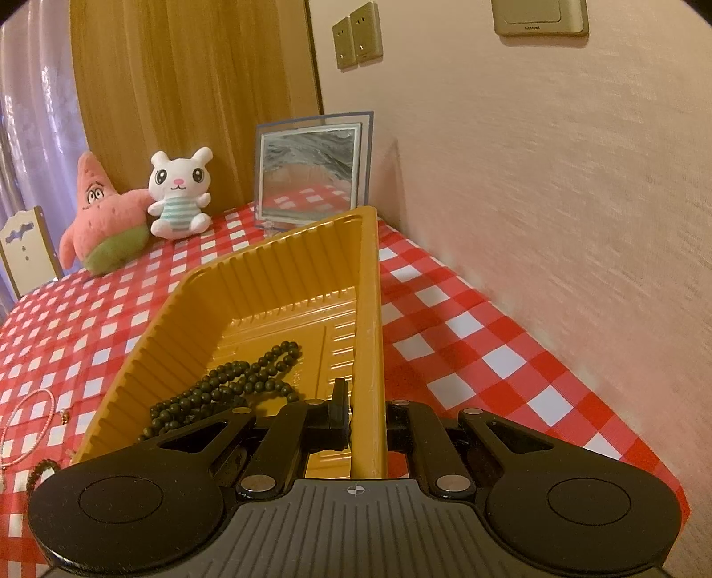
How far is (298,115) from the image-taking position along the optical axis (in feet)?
1.99

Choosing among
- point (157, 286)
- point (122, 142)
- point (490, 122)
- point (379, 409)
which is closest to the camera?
point (379, 409)

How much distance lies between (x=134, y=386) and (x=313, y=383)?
13.2 cm

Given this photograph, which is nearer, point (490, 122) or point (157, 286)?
point (490, 122)

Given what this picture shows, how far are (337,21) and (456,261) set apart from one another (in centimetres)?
44.2

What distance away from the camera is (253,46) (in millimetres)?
487

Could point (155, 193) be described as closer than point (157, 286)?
No

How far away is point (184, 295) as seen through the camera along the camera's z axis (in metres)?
0.29

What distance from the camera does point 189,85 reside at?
0.48 m

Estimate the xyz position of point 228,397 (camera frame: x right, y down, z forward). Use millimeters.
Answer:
(-81, 58, 198)

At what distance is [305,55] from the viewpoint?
0.54 metres

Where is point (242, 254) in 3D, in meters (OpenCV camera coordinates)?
(-0.107, -0.050, 0.301)

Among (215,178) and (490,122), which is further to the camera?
(215,178)

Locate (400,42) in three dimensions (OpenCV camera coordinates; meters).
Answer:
(0.053, -0.306, 0.292)

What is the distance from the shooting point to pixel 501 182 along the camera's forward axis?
0.25 m

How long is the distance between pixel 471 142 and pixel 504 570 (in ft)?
1.03

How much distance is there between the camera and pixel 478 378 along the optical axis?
24.0 centimetres

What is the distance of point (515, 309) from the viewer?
0.28 meters

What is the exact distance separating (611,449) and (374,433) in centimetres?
19.6

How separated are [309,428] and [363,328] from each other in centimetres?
5.8

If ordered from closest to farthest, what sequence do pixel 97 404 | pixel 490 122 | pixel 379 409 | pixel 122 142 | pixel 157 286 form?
pixel 379 409 → pixel 490 122 → pixel 97 404 → pixel 157 286 → pixel 122 142

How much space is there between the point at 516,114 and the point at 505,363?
0.20m

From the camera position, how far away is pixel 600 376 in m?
0.20
